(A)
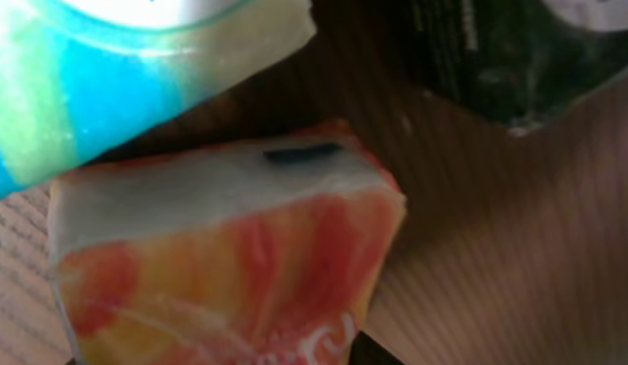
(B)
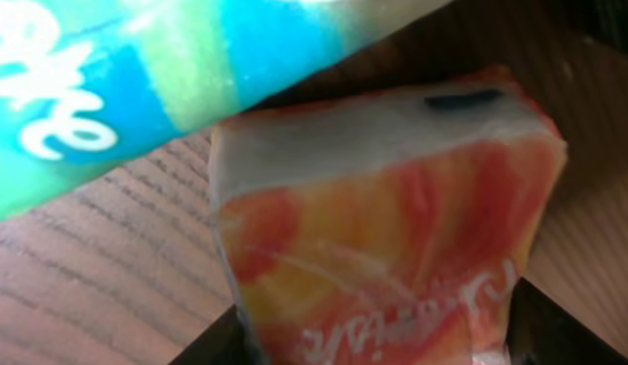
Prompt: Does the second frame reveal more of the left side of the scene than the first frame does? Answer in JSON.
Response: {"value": "yes"}

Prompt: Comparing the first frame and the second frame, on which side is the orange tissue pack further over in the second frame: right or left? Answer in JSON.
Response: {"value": "right"}

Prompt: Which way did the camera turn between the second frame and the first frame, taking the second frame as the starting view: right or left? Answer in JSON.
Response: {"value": "right"}

